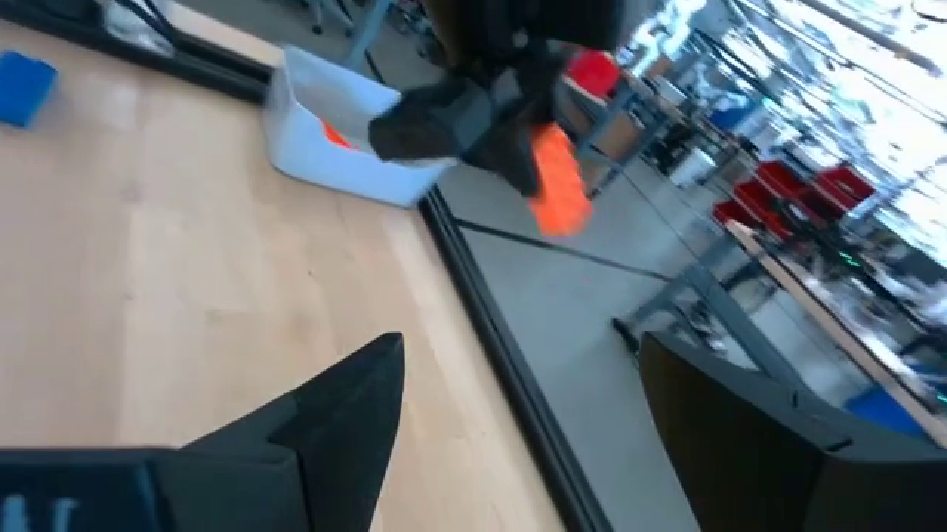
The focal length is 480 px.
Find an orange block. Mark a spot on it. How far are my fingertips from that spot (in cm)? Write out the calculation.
Where the fingertips would meet: pixel (522, 349), depth ~ 10.9 cm
Orange block: pixel (560, 207), depth ~ 31.9 cm
Forward = object depth - fingertip depth = 31.9 - 10.9 = 21.0 cm
Right of the fingertips ~ 4.6 cm
Down from the fingertips ~ -5.9 cm
Total distance = sqrt(forward**2 + right**2 + down**2) = sqrt(21.0**2 + 4.6**2 + (-5.9)**2) = 22.3 cm
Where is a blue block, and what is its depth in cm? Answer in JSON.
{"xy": [27, 74], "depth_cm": 35.7}
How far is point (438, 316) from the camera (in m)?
0.48
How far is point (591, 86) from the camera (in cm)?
297.7
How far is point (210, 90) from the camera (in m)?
0.51
